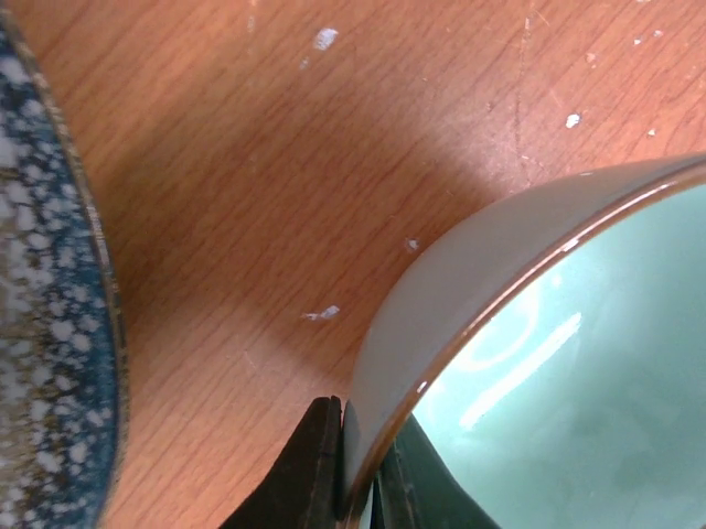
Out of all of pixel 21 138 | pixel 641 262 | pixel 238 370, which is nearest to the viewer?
pixel 21 138

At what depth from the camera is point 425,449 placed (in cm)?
6.8

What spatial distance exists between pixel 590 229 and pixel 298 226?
75 millimetres

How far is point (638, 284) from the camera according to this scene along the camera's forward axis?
0.105 metres

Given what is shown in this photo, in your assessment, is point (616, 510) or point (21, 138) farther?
point (616, 510)

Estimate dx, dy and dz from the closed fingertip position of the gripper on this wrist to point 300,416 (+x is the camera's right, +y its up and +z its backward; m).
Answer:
(-0.016, -0.012, -0.039)

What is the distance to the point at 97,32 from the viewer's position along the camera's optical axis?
9.0 cm

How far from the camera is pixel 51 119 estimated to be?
0.248 ft

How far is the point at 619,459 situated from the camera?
0.119m

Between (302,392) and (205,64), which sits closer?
(205,64)

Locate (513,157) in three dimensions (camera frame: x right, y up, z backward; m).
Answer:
(0.049, 0.032, -0.128)

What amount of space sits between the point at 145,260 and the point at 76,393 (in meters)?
0.034

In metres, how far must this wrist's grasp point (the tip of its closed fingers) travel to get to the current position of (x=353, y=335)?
0.038

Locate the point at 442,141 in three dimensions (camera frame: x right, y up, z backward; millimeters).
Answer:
(26, 35, -120)

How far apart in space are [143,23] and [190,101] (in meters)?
0.018

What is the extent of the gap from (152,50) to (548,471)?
0.147 metres

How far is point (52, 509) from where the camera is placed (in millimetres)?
102

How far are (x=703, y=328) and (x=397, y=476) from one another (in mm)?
90

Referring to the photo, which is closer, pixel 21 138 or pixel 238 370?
pixel 21 138

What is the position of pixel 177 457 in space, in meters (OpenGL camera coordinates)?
(-0.051, -0.057, -0.126)

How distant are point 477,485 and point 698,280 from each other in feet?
0.246

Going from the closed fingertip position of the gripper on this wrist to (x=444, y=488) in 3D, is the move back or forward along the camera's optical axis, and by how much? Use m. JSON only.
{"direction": "back", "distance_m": 0.038}

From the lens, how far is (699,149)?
14.7 centimetres

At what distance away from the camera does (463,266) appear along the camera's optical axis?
69 millimetres

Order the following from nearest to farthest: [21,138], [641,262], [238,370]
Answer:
1. [21,138]
2. [641,262]
3. [238,370]

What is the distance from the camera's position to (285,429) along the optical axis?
5.26 inches

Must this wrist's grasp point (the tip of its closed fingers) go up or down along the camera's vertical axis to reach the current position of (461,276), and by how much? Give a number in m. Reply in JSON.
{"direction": "up", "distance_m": 0.033}
